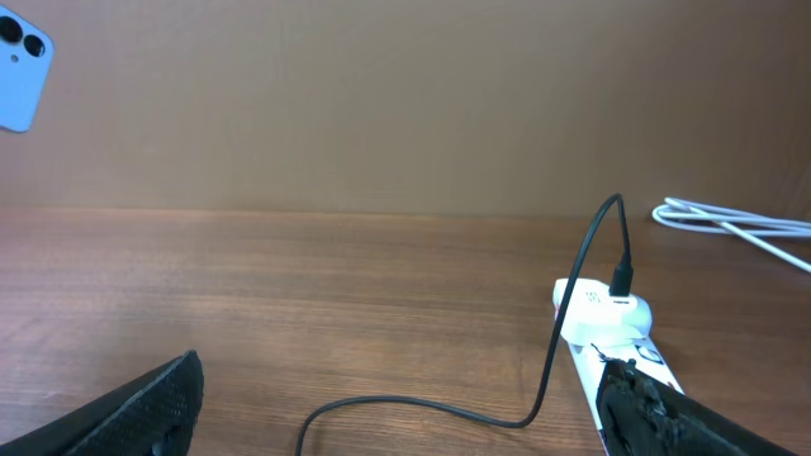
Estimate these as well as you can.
Ignoring sideways offset, the phone @ column 27, row 44 is ahead of the fingertips along the approach axis by 20 cm.
Lining the jaws up with the phone @ column 27, row 44 requires a translation of 23 cm to the left and 7 cm up.
